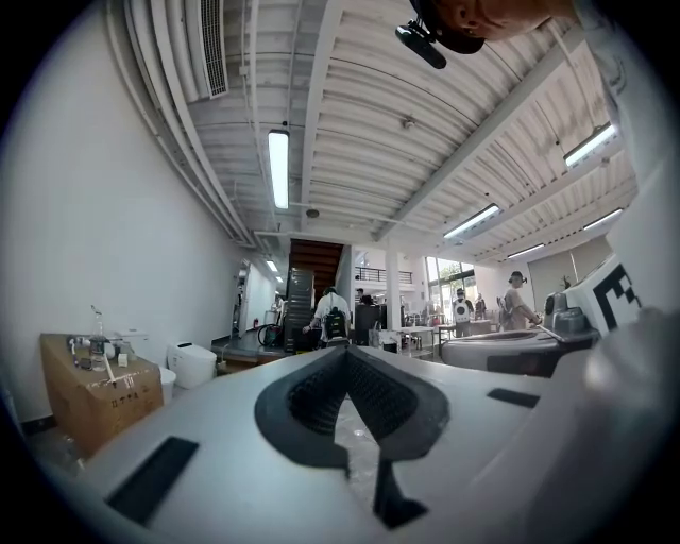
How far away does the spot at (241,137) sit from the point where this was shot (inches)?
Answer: 51.5
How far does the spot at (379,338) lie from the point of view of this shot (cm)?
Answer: 249.8
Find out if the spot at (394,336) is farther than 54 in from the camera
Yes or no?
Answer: Yes.
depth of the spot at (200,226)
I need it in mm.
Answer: 1900
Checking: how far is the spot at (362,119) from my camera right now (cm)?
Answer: 122.9
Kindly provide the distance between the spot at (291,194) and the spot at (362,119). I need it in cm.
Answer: 150.7
